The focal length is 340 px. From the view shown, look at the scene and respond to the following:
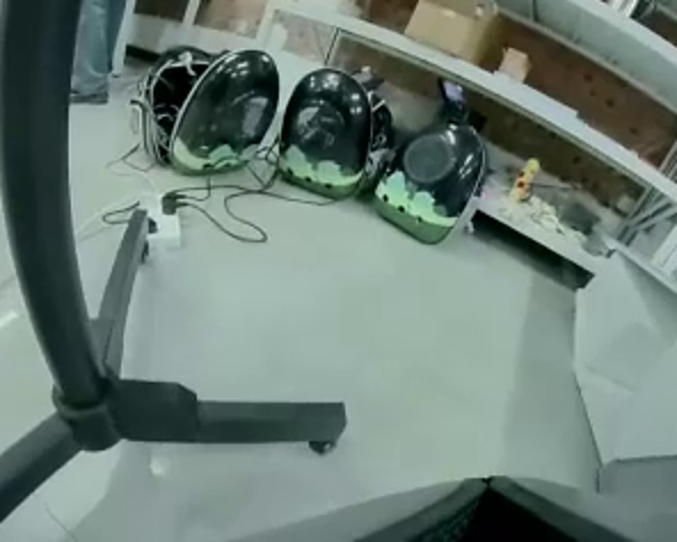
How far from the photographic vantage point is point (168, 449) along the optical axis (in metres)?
0.448

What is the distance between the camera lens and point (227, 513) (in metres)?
0.391

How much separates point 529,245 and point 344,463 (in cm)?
154.9

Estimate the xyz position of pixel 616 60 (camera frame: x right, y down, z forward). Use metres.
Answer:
(1.212, -1.095, 1.199)

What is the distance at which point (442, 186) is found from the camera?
1.102 m

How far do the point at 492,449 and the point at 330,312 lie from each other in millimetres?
439

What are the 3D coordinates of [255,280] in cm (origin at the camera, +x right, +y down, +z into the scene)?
(-18.3, 1.9, 80.7)

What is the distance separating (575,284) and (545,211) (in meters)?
0.407

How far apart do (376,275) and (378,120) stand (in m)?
0.688

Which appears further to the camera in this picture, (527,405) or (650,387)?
(527,405)

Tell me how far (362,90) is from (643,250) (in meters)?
1.734

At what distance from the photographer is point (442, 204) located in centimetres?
111.9

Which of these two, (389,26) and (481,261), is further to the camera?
(389,26)

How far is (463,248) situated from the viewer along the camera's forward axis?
1.296m

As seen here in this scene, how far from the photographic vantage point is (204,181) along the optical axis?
116.4cm

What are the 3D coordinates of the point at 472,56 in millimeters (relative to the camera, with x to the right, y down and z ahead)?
(461, -874, 1222)

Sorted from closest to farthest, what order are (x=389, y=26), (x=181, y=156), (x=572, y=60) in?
(x=181, y=156) < (x=572, y=60) < (x=389, y=26)

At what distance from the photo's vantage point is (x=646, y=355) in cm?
64.1

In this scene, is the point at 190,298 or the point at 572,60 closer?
the point at 190,298

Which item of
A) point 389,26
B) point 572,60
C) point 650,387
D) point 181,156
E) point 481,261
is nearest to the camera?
point 650,387

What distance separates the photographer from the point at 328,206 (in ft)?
4.101

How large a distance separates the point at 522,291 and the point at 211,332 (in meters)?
1.001

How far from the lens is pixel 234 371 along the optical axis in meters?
0.584
